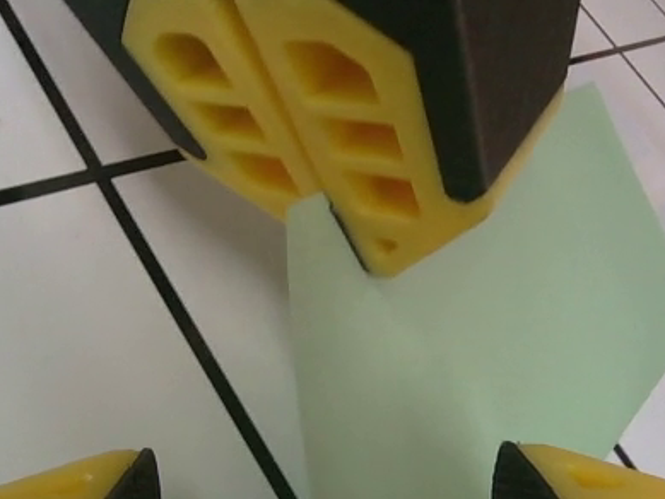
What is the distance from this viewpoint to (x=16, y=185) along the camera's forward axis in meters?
0.142

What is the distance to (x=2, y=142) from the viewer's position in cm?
14.5

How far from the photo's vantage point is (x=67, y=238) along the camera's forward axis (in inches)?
5.58

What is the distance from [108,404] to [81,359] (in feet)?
0.034

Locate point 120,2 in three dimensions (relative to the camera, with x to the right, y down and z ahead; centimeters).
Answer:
(-2.6, -3.1, 8.3)

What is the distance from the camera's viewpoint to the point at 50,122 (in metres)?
0.154

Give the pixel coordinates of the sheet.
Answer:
[501, 315]

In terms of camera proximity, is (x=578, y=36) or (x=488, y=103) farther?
(x=578, y=36)

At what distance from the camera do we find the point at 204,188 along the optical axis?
0.167 meters

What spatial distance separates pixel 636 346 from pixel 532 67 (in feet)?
0.548

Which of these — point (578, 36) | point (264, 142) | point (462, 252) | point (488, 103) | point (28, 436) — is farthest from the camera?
point (578, 36)

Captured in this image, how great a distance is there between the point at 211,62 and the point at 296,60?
0.81 inches

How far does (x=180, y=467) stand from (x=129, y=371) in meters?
0.021

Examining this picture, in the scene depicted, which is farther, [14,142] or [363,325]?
[14,142]

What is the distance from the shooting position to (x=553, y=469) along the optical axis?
0.267 feet

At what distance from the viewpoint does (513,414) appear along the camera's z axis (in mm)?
170

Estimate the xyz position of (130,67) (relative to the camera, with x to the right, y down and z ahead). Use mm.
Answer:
(-29, -26, 95)

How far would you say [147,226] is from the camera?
154 millimetres
